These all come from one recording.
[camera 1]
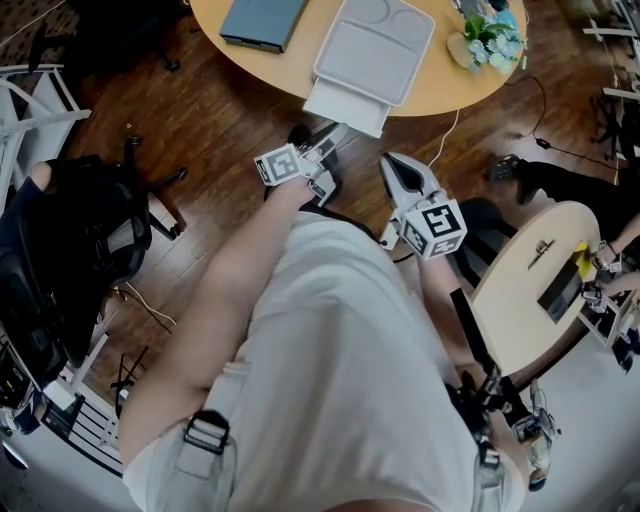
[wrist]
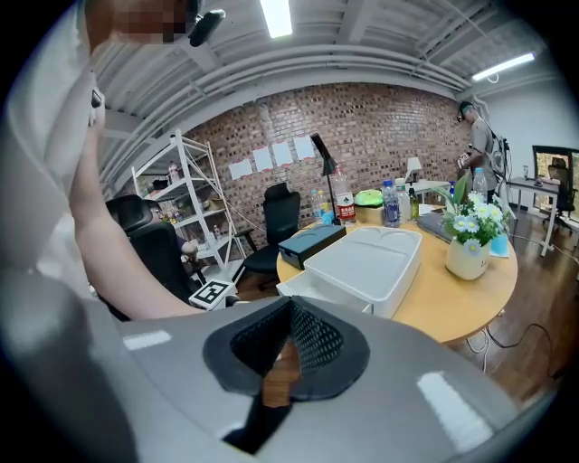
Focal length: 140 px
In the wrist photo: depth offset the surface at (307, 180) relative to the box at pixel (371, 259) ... 1.50 m
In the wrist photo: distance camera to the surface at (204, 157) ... 1.64 m
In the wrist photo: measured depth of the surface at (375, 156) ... 1.62 m
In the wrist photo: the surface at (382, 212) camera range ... 0.57 m
